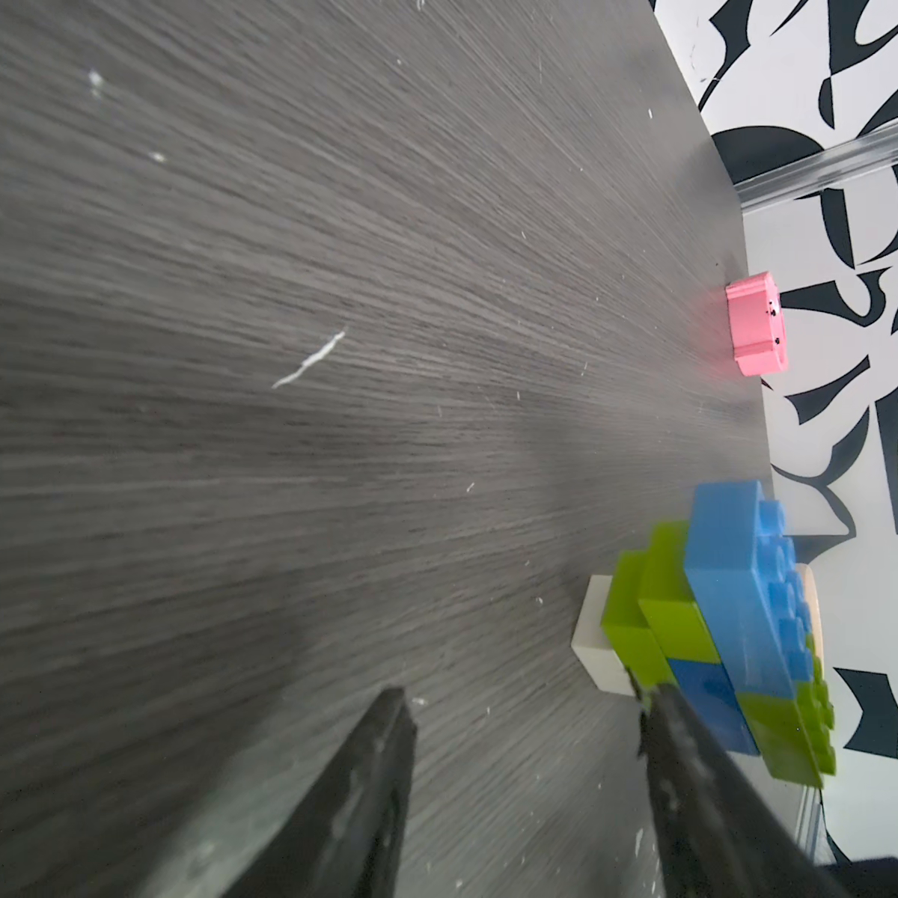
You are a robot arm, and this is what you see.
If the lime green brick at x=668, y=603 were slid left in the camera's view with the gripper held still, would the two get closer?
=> yes
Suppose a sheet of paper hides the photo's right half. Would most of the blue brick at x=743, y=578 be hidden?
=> yes
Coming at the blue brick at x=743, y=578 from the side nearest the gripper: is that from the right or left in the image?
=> left
